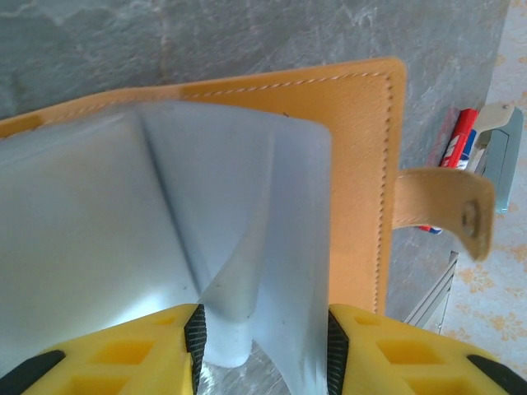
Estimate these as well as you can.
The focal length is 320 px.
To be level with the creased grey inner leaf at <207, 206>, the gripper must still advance 2.3 cm.
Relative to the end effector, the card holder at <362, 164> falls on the right.
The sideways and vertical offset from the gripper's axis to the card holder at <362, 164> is 2.9 cm to the right and 4.0 cm up.
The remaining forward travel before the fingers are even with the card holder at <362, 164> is 2.1 cm.
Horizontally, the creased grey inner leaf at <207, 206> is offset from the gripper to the left.
